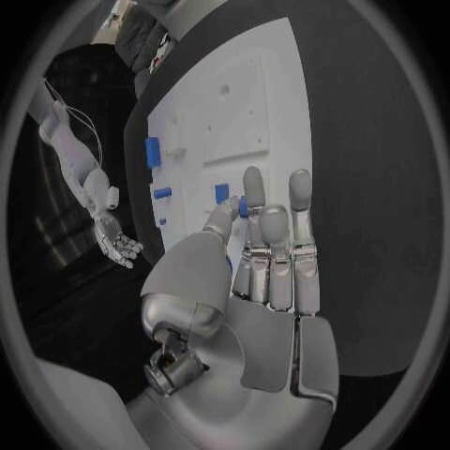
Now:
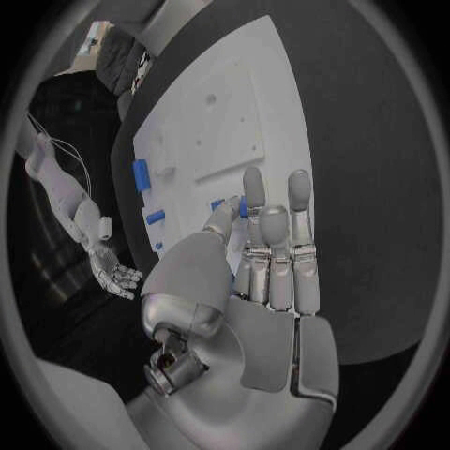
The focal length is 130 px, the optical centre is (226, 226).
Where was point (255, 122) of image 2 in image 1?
[263, 117]
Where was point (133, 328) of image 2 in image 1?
[129, 301]
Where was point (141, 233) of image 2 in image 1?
[146, 207]
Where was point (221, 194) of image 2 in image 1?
[226, 179]
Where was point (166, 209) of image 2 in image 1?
[173, 187]
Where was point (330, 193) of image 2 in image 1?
[328, 195]
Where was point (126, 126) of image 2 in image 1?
[141, 104]
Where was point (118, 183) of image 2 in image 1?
[129, 157]
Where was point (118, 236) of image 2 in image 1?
[124, 208]
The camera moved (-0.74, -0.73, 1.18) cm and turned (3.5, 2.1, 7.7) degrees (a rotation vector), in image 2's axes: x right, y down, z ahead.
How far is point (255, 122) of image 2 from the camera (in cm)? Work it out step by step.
In image 1: (263, 117)
Lens distortion: too large to triangulate
Depth ≈ 12.6 cm
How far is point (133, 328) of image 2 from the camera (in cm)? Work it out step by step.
In image 1: (129, 301)
Lens distortion: too large to triangulate
Depth ≈ 70.7 cm
